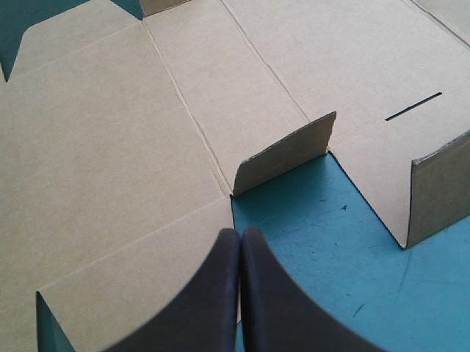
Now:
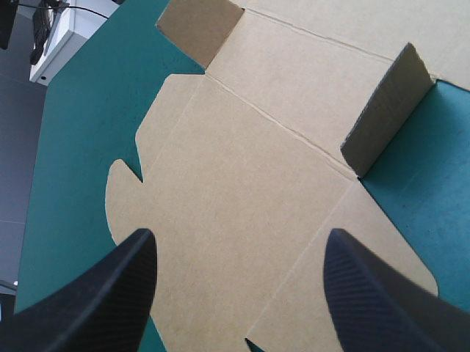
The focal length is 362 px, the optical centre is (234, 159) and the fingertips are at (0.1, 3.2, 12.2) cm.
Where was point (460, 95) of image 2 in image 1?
[337, 172]
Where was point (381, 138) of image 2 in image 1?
[268, 173]
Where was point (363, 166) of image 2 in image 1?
[241, 188]
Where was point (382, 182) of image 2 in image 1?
[246, 209]
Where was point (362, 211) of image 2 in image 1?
[218, 224]
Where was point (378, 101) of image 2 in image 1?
[287, 143]
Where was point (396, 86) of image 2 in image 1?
[305, 139]
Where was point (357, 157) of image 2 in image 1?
[244, 178]
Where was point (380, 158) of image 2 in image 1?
[255, 188]
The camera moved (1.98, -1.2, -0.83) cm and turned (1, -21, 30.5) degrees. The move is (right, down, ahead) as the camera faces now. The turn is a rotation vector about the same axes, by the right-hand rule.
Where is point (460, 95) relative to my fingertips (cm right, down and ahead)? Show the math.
Match in image 1: (337, 172)
Lens distortion: small, but the parallax is too slight for a reliable depth
Depth ≈ 27.6 cm
Right of the camera ≈ 17.0 cm
Down from the camera ≈ -4.8 cm
From the fingertips = (right, down, depth) - fingertips = (17.0, -4.8, 27.6) - (0.1, 3.2, 12.2) = (16.9, -8.0, 15.4) cm
Would closing now pinch that exact spot? no
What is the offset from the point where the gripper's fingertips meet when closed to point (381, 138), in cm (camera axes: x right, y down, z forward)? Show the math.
Match in image 1: (268, 173)
Lens distortion: small
With the camera's turn undone = (268, 173) rotated by (-1, 21, -30.5) degrees = (411, 122)
Parallax in x = 411 - 381 = 30 px
Pixels from centre = 411 - 234 = 177 px
Depth = (focal length · move right - pixels from centre · move ahead) / parallax = (362 · 1.98 - 177 · (-0.83)) / 30 = (716.76 - (-146.91)) / 30 = 863.67 / 30 = 28.8 cm
Right of the camera = (x - centre x) · depth / focal length = (381 - 234) · 28.8 / 362 = 11.7 cm
Down from the camera = (y - centre y) · depth / focal length = (138 - 159) · 28.8 / 362 = -1.7 cm
From the fingertips = (right, down, depth) - fingertips = (11.7, -1.7, 28.8) - (0.1, 3.2, 12.2) = (11.6, -4.9, 16.6) cm
Would closing now pinch that exact spot? no
